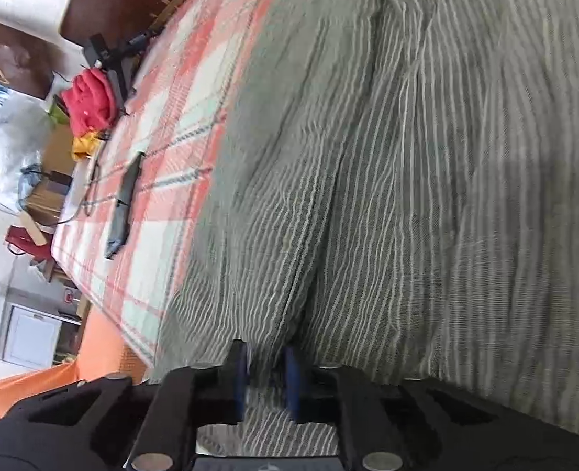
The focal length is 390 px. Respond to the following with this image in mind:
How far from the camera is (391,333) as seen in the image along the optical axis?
4.43 inches

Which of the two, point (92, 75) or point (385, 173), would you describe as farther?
point (92, 75)

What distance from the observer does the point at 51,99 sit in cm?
115.6

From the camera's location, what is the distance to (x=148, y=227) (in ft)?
1.148

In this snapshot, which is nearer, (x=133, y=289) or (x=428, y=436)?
(x=428, y=436)

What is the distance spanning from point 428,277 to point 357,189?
4.4cm

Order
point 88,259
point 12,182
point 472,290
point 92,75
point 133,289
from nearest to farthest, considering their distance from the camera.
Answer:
1. point 472,290
2. point 133,289
3. point 88,259
4. point 92,75
5. point 12,182

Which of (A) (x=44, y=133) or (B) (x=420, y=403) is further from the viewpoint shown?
(A) (x=44, y=133)

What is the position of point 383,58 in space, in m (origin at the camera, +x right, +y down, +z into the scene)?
(0.044, -0.081, 0.163)

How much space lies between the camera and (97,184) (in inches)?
26.39

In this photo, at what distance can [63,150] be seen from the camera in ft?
3.719

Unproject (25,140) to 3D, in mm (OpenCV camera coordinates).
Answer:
(-901, -341, 1103)

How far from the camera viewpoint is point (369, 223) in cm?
13.5

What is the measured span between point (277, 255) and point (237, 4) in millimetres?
353

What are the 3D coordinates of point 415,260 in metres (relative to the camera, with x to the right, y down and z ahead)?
(0.041, 0.008, 0.121)

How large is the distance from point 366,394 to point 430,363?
35 millimetres

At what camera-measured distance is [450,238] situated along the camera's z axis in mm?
115

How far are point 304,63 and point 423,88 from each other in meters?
0.079

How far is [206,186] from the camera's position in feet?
0.915

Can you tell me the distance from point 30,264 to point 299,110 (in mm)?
2206

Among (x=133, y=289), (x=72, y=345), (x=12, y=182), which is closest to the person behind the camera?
(x=133, y=289)

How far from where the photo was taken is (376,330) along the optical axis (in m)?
0.117
